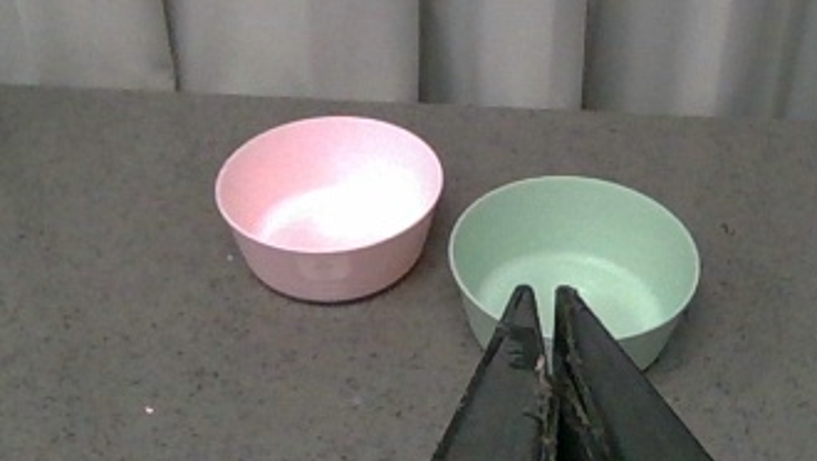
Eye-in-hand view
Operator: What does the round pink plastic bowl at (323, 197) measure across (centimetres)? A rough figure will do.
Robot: 11 cm
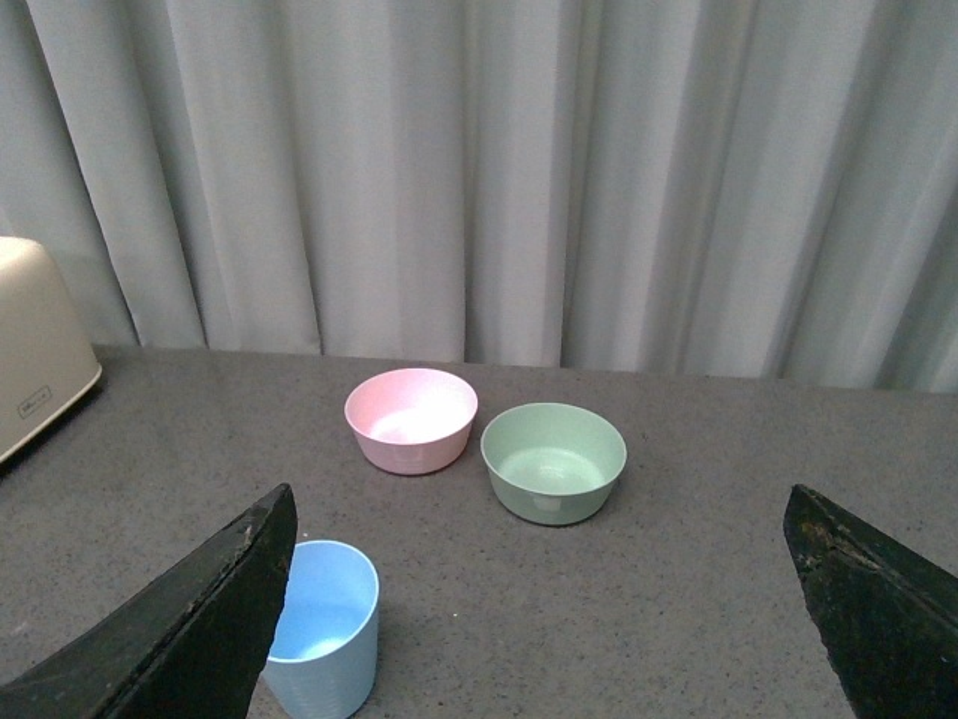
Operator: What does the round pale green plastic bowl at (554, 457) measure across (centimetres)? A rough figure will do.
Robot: 12 cm
